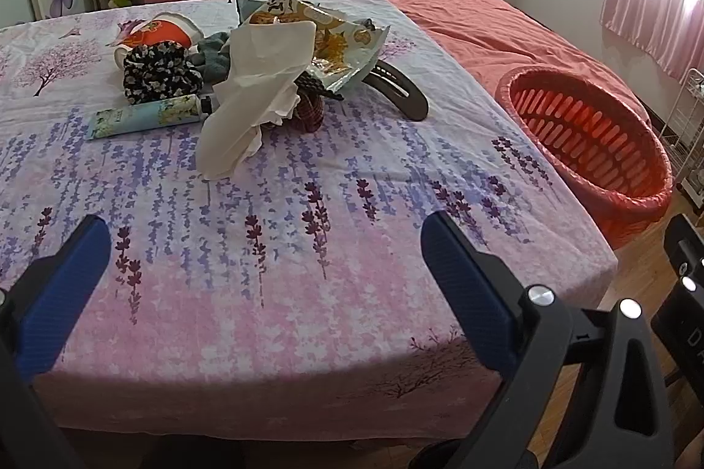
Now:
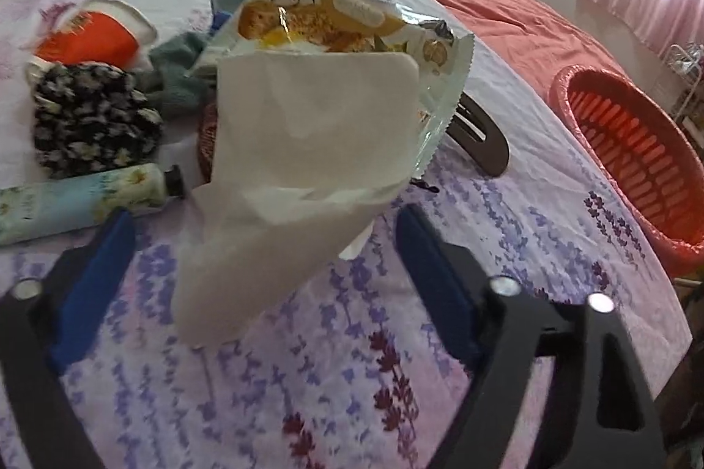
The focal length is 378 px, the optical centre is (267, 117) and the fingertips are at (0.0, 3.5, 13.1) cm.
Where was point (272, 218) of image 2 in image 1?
[245, 85]
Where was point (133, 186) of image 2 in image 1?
[183, 102]
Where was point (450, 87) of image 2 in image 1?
[369, 55]
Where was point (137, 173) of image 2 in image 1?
[185, 97]
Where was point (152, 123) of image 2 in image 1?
[197, 77]
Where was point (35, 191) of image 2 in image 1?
[123, 109]
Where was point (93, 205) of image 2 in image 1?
[159, 112]
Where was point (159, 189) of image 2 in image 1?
[197, 105]
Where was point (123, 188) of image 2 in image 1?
[177, 103]
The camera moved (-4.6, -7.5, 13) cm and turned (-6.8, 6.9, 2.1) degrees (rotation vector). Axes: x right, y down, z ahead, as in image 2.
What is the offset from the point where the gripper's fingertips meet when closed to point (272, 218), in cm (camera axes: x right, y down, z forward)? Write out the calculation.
Same point in image 1: (245, 85)
Lens distortion: small
Corrected for the turn = (245, 85) rotated by (6.8, -6.9, -2.1) degrees = (196, 40)
Parallax in y = 40 - 218 = -178 px
Pixels from centre = 40 - 117 = -77 px
Depth = (focal length * move down - pixels from centre * move ahead) / parallax = (378 * (-7.5) - (-77) * 13) / (-178) = (-2835 - (-1001)) / (-178) = -1834 / (-178) = 10.3 cm
Right of the camera = (x - centre x) * depth / focal length = (272 - 267) * 10.3 / 378 = 0.1 cm
Down from the camera = (y - centre y) * depth / focal length = (218 - 117) * 10.3 / 378 = 2.8 cm
From the fingertips = (right, down, depth) - fingertips = (0.1, 2.8, 10.3) - (0.0, 3.5, 13.1) = (0.1, -0.7, -2.8) cm
Between the fingers? maybe
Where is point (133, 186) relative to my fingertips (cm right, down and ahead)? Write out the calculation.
Same point in image 1: (183, 102)
Lens distortion: small
Corrected for the turn = (183, 102) rotated by (6.8, -6.9, -2.1) degrees = (131, 59)
Parallax in y = 59 - 186 = -127 px
Pixels from centre = 59 - 117 = -58 px
Depth = (focal length * move down - pixels from centre * move ahead) / parallax = (378 * (-7.5) - (-58) * 13) / (-127) = (-2835 - (-754)) / (-127) = -2081 / (-127) = 16.4 cm
Right of the camera: about -6.2 cm
Down from the camera: about 3.2 cm
From the fingertips = (right, down, depth) - fingertips = (-6.2, 3.2, 16.4) - (0.0, 3.5, 13.1) = (-6.2, -0.3, 3.3) cm
Between the fingers? no
